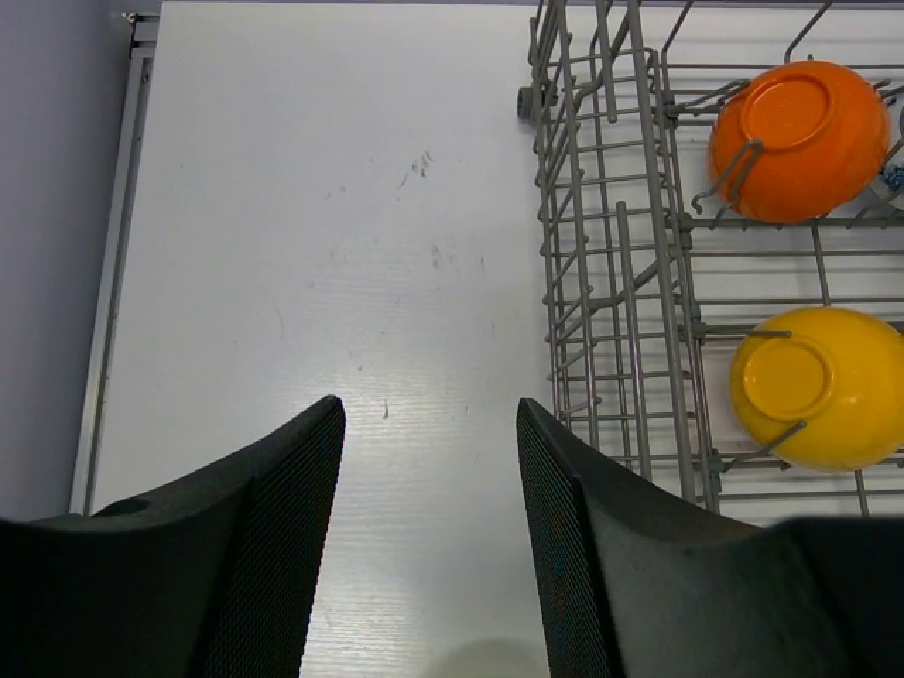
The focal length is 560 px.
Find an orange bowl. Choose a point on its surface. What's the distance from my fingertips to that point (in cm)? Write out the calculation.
Where the fingertips would meet: pixel (427, 408), depth ~ 14.9 cm
Orange bowl: pixel (817, 119), depth ~ 35.5 cm
Ahead = object depth - fingertip depth = 35.5 - 14.9 = 20.6 cm
Right of the fingertips ~ 24.4 cm
Down from the fingertips ~ -16.3 cm
Straight-line distance = sqrt(ahead**2 + right**2 + down**2) = sqrt(20.6**2 + 24.4**2 + (-16.3)**2) = 35.9 cm
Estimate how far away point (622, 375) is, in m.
0.43
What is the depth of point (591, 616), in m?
0.07
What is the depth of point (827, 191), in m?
0.37
